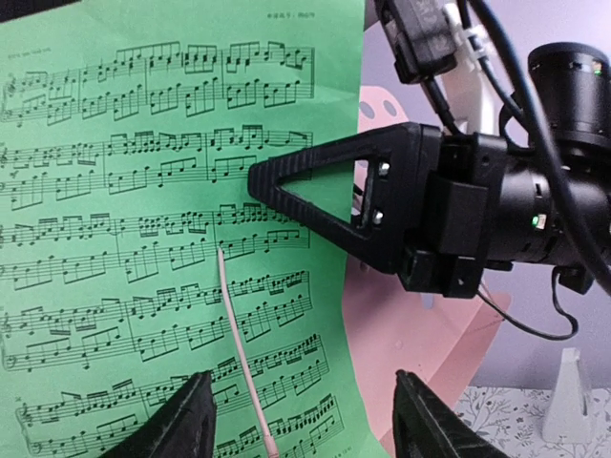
Operator: How far is the page at pixel (92, 229) beyond where the jaws currently end, along the gripper axis in cm?
Robot: Approximately 5.0 centimetres.
Operator: How do I reposition the tool tip sideways and up or down so it's aimed at the page at pixel (92, 229) in cm?
Robot: Left: 9.6 centimetres, then up: 3.1 centimetres.
